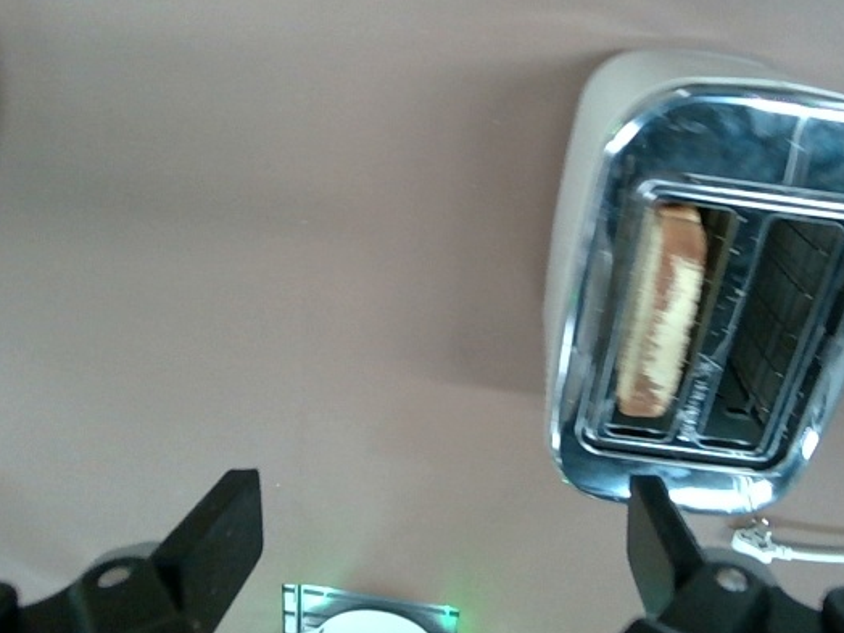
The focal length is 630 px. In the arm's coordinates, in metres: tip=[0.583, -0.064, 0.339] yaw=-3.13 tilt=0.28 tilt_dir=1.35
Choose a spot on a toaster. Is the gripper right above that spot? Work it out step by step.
Toaster: pixel (730, 290)
Going straight down, the gripper lands at: (502, 170)
Error right in the picture ≈ 0.121 m
Error up in the picture ≈ -0.015 m
Picture right, in the arm's axes = (cos(yaw), sin(yaw)) = (cos(-3.13), sin(-3.13)) = (-1.000, -0.012)
Picture up, in the arm's axes = (-sin(yaw), cos(yaw)) = (0.012, -1.000)
Move = error right × picture right + error up × picture up = 0.121 × (-1.000, -0.012) + (-0.015) × (0.012, -1.000) = (-0.121, 0.014) m
Target = tip + move = (0.583, -0.064) + (-0.121, 0.014) = (0.462, -0.050) m
Length of the move = √((-0.121)² + 0.014²) = 0.122 m
Lined up (within 0.02 m)? 0.122 ≥ 0.02, so no
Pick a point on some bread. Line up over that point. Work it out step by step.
Bread: pixel (666, 308)
Going straight down, the gripper lands at: (502, 170)
Error right in the picture ≈ 0.084 m
Error up in the picture ≈ -0.014 m
Picture right, in the arm's axes = (cos(yaw), sin(yaw)) = (cos(-3.13), sin(-3.13)) = (-1.000, -0.012)
Picture up, in the arm's axes = (-sin(yaw), cos(yaw)) = (0.012, -1.000)
Move = error right × picture right + error up × picture up = 0.084 × (-1.000, -0.012) + (-0.014) × (0.012, -1.000) = (-0.084, 0.013) m
Target = tip + move = (0.583, -0.064) + (-0.084, 0.013) = (0.499, -0.051) m
Length of the move = √((-0.084)² + 0.013²) = 0.085 m
Lined up already (within 0.02 m)? 0.085 ≥ 0.02, so no
